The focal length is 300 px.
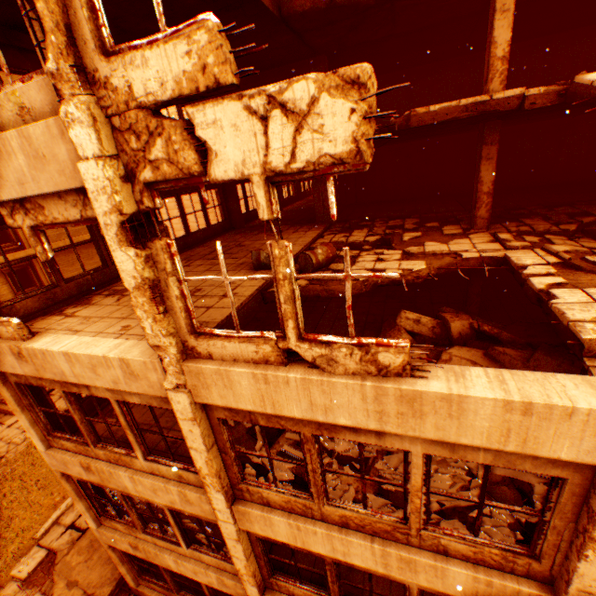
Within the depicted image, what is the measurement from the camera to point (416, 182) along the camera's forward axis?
50.4ft

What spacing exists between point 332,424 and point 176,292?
8.44 ft

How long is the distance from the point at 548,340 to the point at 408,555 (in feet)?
17.5

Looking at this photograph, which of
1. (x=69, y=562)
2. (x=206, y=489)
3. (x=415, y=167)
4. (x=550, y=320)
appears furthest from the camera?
(x=415, y=167)

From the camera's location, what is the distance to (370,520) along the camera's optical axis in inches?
172

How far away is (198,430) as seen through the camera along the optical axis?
4457mm

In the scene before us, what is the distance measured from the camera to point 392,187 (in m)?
15.8

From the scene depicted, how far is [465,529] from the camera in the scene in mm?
4086

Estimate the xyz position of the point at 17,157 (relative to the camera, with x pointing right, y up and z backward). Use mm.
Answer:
(-3241, 1618, -3439)

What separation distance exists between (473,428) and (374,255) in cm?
532

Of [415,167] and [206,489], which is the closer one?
[206,489]

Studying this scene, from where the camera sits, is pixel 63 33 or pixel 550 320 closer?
pixel 63 33

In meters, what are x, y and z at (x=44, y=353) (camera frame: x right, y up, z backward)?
(-4.35, -0.95, -5.11)

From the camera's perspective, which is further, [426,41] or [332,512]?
[426,41]

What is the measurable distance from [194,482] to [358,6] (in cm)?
1123

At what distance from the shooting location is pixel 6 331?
5473 mm

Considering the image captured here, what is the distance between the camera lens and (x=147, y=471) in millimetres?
6012

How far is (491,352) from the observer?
6.32m

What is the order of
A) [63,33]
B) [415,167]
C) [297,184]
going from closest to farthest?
[63,33], [415,167], [297,184]

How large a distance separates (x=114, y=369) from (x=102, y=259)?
16.2ft

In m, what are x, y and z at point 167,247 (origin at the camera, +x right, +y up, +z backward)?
(-1.54, 0.60, -3.51)

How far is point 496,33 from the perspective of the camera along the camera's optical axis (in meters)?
6.80

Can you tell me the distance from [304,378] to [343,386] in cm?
46
